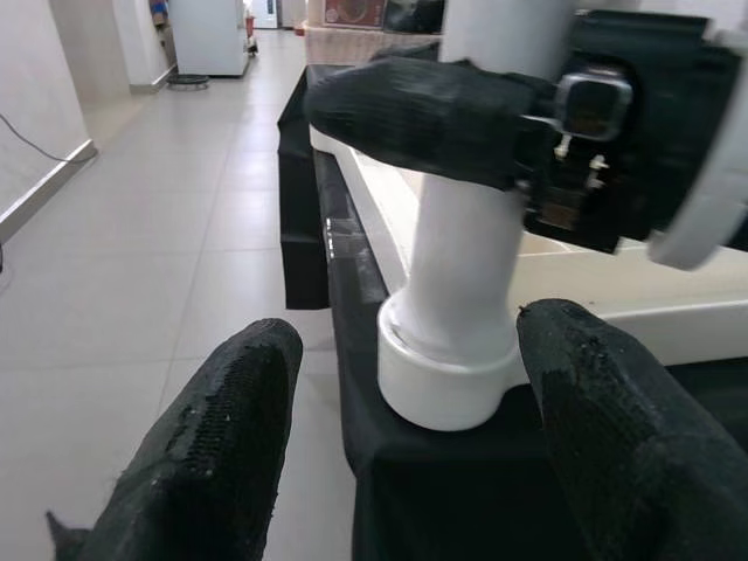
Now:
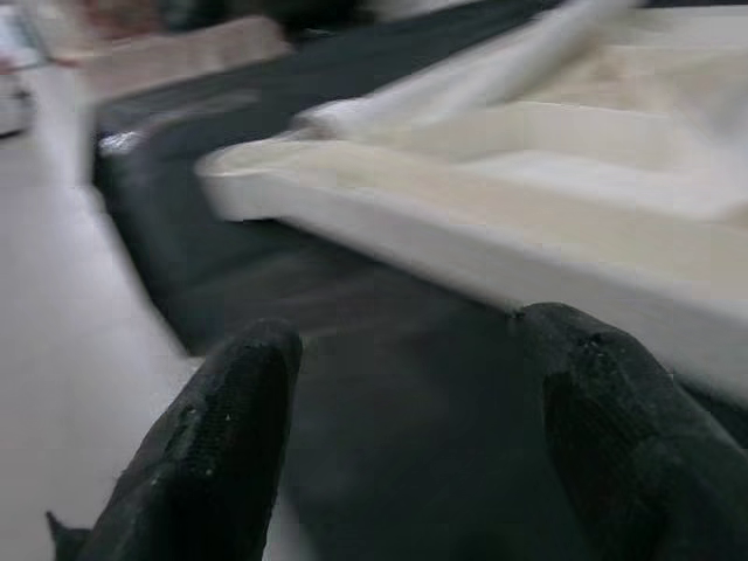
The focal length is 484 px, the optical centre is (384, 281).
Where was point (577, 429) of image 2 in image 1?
on the gripper
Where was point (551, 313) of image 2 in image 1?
on the gripper
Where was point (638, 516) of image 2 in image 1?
on the gripper
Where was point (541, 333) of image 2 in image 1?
on the gripper
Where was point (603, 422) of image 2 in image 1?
on the gripper
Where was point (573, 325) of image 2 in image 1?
on the gripper
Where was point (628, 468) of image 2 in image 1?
on the gripper
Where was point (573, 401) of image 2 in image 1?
on the gripper
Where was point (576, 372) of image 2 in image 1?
on the gripper
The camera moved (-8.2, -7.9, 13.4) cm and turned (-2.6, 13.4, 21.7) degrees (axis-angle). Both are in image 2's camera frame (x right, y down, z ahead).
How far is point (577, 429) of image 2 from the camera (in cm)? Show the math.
Match in image 1: it moves with the camera, so can't triangulate
Depth ≈ 7.3 cm
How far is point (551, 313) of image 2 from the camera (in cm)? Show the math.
Match in image 1: it moves with the camera, so can't triangulate
Depth ≈ 9.0 cm
